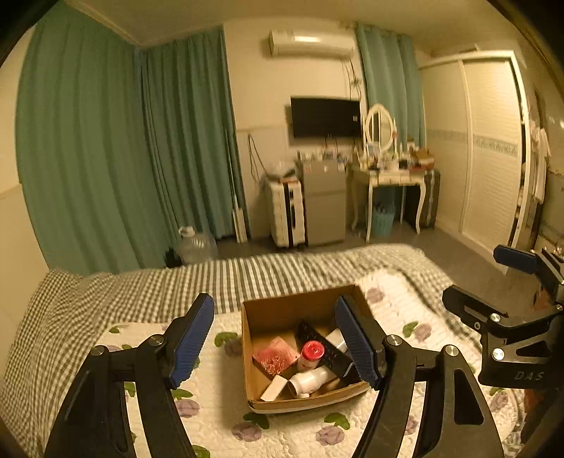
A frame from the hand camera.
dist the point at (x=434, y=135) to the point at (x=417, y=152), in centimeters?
It's about 45.4 cm.
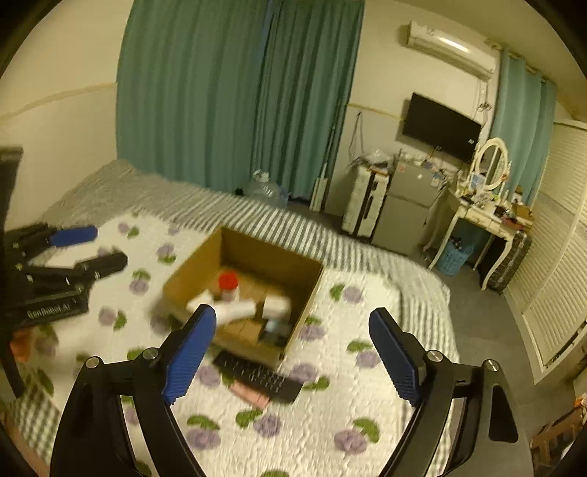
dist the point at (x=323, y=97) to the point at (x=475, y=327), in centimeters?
It's about 247.7 cm.
